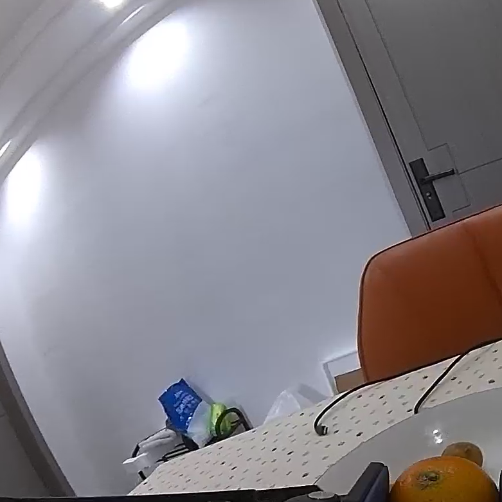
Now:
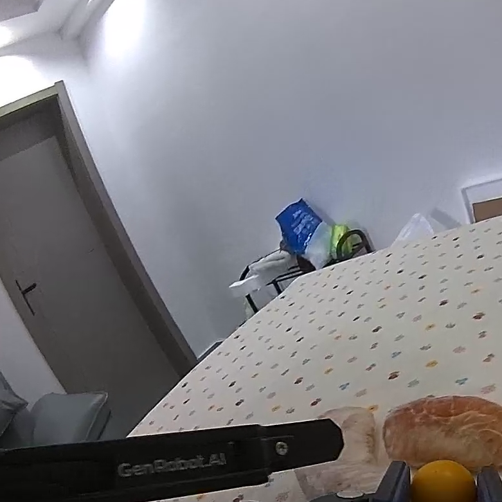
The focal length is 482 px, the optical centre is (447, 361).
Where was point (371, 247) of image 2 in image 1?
[248, 425]
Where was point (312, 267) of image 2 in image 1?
[195, 445]
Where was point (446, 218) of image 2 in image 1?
[312, 392]
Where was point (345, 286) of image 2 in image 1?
[186, 475]
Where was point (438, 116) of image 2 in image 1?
[297, 296]
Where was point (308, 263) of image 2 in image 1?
[191, 441]
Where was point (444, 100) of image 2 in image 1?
[301, 280]
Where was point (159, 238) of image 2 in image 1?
[57, 411]
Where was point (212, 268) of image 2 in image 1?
[106, 444]
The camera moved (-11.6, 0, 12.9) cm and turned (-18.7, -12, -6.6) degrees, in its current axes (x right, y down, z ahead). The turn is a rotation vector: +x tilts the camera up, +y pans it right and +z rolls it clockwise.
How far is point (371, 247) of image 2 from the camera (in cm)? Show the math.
Same point in image 1: (248, 425)
Lens distortion: too large to triangulate
Estimated depth: about 200.0 cm
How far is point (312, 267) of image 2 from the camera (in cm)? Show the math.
Same point in image 1: (195, 445)
Lens distortion: too large to triangulate
Estimated depth: about 188.1 cm
